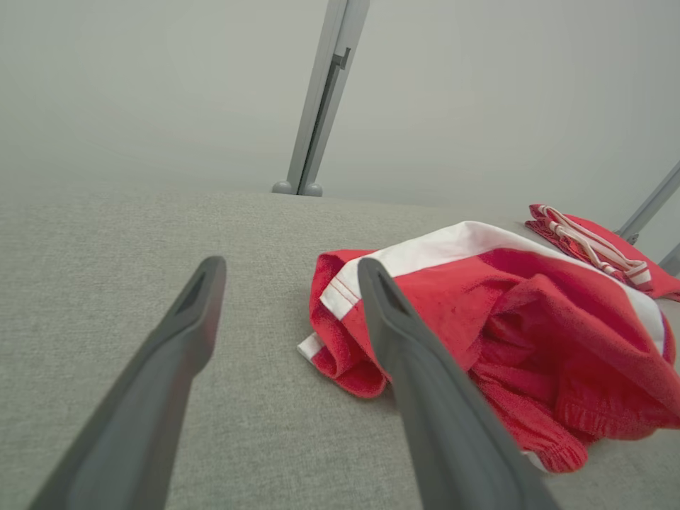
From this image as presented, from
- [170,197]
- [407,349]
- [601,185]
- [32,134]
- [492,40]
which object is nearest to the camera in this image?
[407,349]

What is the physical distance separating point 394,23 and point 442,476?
26.25 inches

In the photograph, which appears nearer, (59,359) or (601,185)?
(59,359)

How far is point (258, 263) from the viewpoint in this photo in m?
0.279

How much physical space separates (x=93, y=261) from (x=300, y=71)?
0.478m

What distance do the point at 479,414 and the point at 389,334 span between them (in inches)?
0.98

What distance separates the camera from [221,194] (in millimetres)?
374

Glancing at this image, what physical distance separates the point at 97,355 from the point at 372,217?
30.8cm

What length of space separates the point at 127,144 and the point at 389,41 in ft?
1.591

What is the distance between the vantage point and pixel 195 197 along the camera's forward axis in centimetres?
35.5

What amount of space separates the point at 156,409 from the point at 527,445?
0.210 metres

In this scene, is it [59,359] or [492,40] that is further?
[492,40]

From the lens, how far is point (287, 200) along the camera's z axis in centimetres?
40.4

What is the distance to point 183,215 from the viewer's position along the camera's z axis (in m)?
0.311

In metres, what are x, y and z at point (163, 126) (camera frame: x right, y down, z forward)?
(-0.302, -0.220, 0.554)

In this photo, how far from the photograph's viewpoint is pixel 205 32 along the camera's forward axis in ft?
1.606

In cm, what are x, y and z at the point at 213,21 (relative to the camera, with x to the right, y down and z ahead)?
(-18.8, -35.0, 48.4)

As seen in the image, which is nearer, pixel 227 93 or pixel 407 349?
pixel 407 349

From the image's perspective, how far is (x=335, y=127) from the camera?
2.161 ft

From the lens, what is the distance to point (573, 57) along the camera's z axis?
710mm

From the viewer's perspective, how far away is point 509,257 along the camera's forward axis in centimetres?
22.0

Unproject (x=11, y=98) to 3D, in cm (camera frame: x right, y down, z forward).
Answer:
(-50.0, -24.1, 45.3)

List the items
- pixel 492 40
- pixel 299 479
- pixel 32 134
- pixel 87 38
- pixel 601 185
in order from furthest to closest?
pixel 601 185 → pixel 492 40 → pixel 32 134 → pixel 87 38 → pixel 299 479
